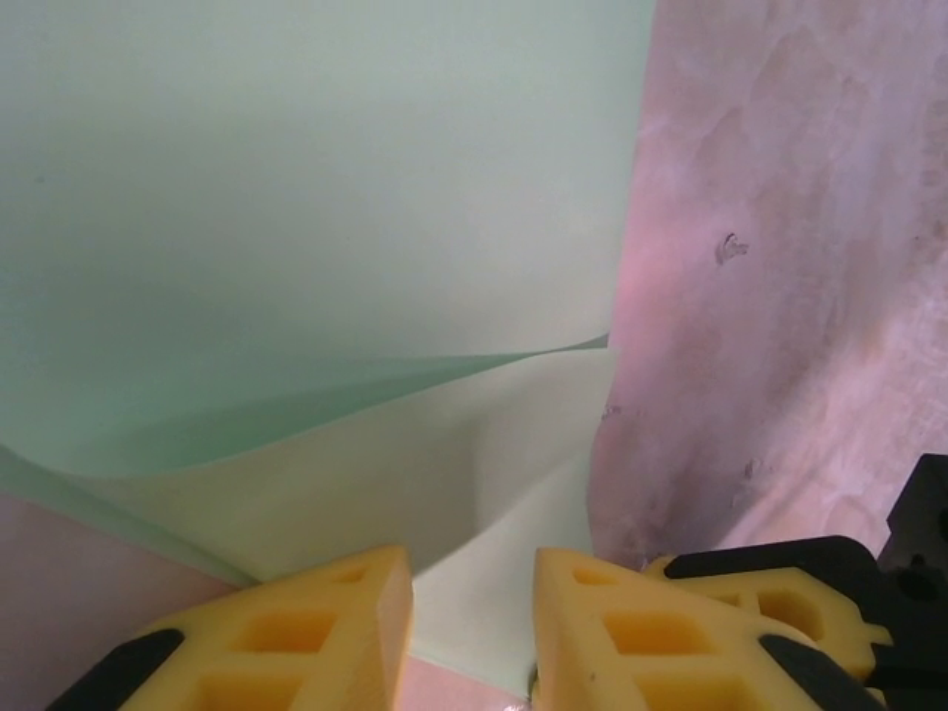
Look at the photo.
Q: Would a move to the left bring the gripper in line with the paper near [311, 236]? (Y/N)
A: Y
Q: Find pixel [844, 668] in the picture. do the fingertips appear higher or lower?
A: higher
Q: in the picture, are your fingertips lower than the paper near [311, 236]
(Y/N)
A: Y
